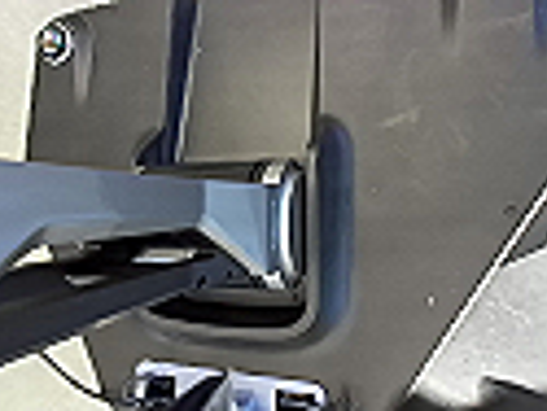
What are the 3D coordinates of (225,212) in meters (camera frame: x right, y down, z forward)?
(-0.033, 0.005, 0.275)

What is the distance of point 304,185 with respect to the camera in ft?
1.177

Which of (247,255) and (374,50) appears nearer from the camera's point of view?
(247,255)

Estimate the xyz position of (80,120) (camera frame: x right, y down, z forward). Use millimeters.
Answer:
(-248, -111, 532)

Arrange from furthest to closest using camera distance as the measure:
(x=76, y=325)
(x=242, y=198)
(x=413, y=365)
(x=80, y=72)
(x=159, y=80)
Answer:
(x=80, y=72)
(x=159, y=80)
(x=413, y=365)
(x=242, y=198)
(x=76, y=325)

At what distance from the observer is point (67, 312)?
0.173 meters

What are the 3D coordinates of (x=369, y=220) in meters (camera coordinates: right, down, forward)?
(0.091, 0.015, 0.370)

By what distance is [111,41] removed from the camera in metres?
0.529

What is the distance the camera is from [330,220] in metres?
0.370

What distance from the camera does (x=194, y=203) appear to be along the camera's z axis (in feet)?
0.795

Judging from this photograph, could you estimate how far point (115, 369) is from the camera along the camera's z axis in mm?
481

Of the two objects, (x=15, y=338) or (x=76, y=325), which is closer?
(x=15, y=338)

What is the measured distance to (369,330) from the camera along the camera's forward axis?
14.12 inches

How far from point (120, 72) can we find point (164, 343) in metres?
0.339

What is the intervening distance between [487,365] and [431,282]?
1.225 feet

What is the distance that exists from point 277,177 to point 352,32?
18.7 centimetres

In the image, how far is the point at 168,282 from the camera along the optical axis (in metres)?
0.237

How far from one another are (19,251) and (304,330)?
259mm

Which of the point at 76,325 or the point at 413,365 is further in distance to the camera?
the point at 413,365

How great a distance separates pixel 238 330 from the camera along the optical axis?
0.383 m

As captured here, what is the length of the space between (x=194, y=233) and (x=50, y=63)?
43.0 centimetres

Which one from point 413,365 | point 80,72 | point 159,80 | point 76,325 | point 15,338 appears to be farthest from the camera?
point 80,72

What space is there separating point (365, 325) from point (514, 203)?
6.77 inches
